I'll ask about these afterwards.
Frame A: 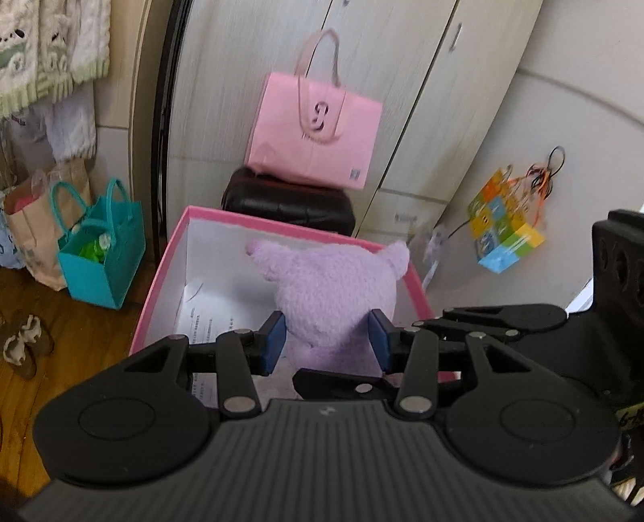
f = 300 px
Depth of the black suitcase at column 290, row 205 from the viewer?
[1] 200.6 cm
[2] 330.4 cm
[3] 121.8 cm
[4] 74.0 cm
4
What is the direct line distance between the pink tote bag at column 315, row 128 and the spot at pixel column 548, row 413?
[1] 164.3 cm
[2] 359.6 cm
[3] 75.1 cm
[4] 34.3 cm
3
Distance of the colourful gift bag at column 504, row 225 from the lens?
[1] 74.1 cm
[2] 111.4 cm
1
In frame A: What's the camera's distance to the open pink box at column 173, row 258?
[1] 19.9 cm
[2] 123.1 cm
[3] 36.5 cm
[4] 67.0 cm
1
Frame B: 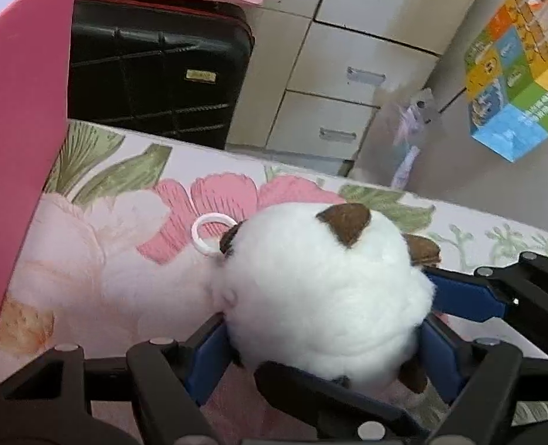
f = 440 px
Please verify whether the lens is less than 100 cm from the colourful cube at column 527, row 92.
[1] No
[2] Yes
2
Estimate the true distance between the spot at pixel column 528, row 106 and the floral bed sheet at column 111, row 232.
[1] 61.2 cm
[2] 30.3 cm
1
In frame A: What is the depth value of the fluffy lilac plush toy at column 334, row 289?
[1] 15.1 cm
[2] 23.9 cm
1
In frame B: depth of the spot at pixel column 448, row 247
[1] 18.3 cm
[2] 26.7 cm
2
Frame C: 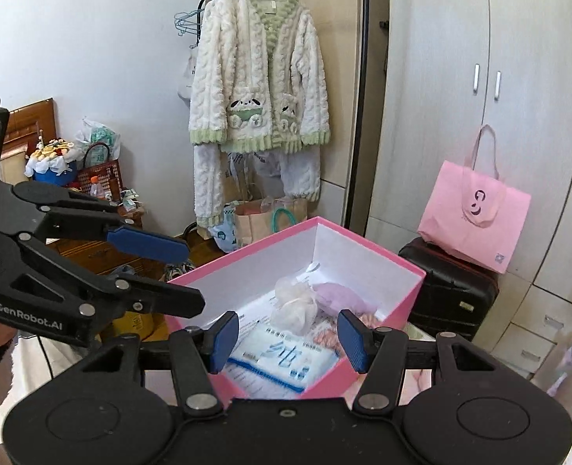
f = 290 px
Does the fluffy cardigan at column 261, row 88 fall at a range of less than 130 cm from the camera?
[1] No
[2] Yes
2
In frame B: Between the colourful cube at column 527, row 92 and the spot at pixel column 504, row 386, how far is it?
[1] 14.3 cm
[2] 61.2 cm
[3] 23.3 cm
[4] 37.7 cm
2
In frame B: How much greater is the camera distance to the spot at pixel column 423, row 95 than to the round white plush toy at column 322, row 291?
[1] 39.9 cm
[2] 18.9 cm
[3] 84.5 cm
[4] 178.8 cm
3
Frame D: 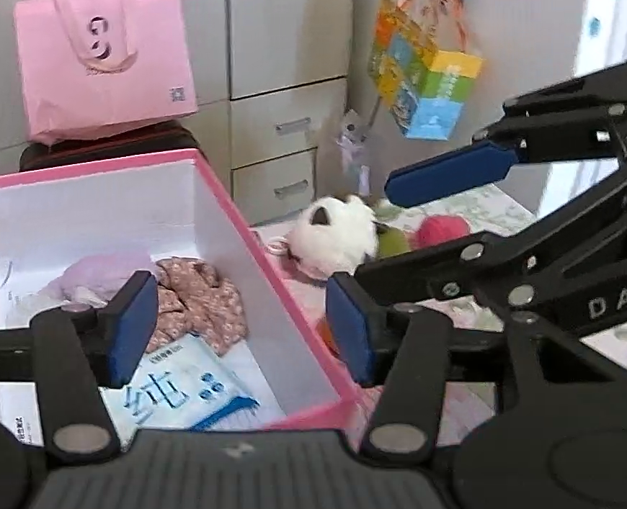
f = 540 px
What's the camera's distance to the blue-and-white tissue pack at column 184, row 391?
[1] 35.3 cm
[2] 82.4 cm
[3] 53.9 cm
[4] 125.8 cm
1
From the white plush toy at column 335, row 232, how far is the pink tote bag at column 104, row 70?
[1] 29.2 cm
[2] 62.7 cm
2
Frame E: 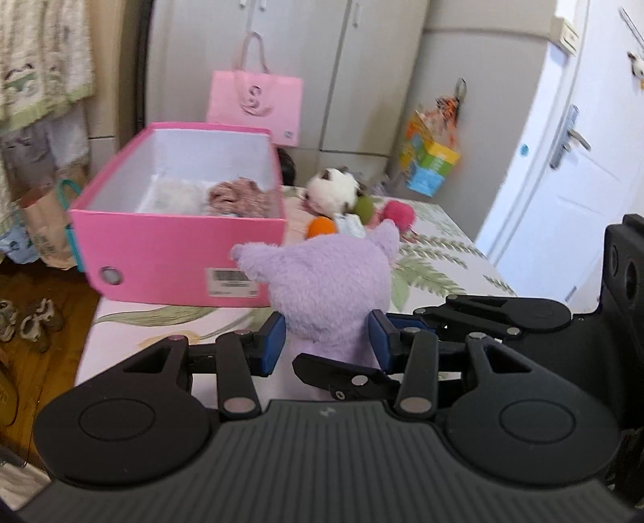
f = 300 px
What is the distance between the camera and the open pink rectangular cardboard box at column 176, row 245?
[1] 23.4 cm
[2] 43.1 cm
1
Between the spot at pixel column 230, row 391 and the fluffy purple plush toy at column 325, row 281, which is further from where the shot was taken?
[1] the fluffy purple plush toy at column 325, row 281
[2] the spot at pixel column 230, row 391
1
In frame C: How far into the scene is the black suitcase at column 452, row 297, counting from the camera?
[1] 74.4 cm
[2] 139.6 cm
1
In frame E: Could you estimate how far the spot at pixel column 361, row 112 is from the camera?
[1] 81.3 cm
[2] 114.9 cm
2
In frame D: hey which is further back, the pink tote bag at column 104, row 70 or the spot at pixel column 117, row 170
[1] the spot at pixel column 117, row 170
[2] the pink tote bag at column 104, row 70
2
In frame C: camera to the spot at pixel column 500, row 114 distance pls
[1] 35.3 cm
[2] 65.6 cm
2
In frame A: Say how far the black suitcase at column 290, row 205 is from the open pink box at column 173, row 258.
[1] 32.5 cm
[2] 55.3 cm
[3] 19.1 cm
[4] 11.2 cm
2
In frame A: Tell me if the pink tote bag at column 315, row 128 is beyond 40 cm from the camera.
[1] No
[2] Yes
2
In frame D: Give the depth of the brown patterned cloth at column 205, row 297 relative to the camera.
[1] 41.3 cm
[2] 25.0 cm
1
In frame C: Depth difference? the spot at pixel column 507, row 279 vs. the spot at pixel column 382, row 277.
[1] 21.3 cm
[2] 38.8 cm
2
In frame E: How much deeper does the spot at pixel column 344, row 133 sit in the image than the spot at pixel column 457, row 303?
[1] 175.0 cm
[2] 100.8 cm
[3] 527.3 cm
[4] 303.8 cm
2
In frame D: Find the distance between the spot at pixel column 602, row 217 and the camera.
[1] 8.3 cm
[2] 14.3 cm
2
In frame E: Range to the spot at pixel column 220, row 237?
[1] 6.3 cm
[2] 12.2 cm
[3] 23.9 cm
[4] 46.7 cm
3
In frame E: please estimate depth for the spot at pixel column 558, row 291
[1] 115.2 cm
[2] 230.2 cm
1
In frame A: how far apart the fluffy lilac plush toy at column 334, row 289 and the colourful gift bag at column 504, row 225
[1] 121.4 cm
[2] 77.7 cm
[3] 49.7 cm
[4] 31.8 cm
2
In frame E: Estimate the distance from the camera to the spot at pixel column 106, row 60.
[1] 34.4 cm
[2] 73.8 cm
2
